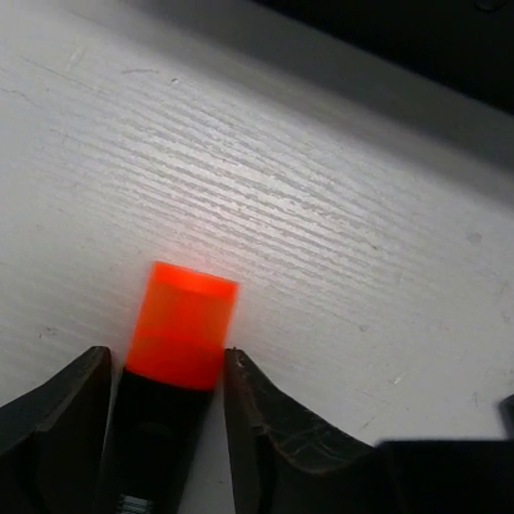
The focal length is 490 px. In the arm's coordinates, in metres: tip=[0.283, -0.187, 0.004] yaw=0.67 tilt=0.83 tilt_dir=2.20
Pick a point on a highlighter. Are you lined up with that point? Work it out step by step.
Highlighter: pixel (174, 360)
Where the gripper would land if lowered straight down: (165, 360)
Gap right in the picture ≈ 0.002 m
Gap up in the picture ≈ 0.002 m
Picture right, in the arm's axes = (cos(yaw), sin(yaw)) = (cos(0.67), sin(0.67)) = (0.784, 0.621)
Picture up, in the arm's axes = (-sin(yaw), cos(yaw)) = (-0.621, 0.784)
Move = gap right · picture right + gap up · picture up = 0.002 · (0.784, 0.621) + 0.002 · (-0.621, 0.784) = (0.000, 0.003) m
Goal = tip + move = (0.283, -0.187) + (0.000, 0.003) = (0.283, -0.184) m
Length of the move = √(0.000² + 0.003²) = 0.003 m
Lined up (within 0.02 m)? 0.003 < 0.02, so yes
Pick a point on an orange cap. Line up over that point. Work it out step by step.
Orange cap: pixel (186, 312)
Where the gripper would land if lowered straight down: (165, 360)
Gap right in the picture ≈ 0.005 m
Gap up in the picture ≈ 0.015 m
Picture right, in the arm's axes = (cos(yaw), sin(yaw)) = (cos(0.67), sin(0.67)) = (0.784, 0.621)
Picture up, in the arm's axes = (-sin(yaw), cos(yaw)) = (-0.621, 0.784)
Move = gap right · picture right + gap up · picture up = 0.005 · (0.784, 0.621) + 0.015 · (-0.621, 0.784) = (-0.005, 0.015) m
Goal = tip + move = (0.283, -0.187) + (-0.005, 0.015) = (0.278, -0.172) m
Length of the move = √((-0.005)² + 0.015²) = 0.016 m
Already lined up (within 0.02 m)? 0.016 < 0.02, so yes
